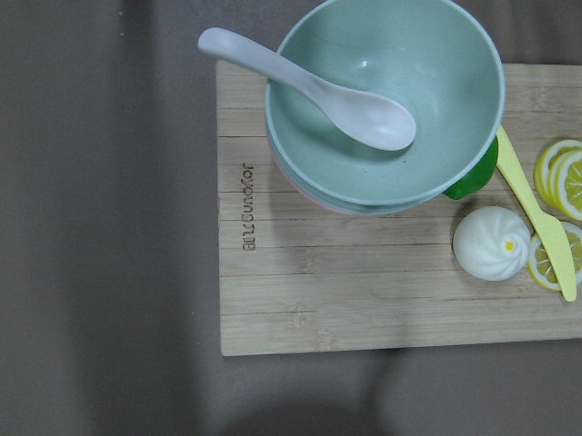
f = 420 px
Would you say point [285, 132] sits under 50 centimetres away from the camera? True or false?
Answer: True
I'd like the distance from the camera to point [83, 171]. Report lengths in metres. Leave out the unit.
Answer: 0.338
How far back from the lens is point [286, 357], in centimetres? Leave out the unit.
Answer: 34.9
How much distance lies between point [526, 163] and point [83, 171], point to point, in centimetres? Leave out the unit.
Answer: 37.2
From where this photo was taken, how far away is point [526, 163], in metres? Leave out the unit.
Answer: 0.364
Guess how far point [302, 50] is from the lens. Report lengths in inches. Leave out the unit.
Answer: 10.5
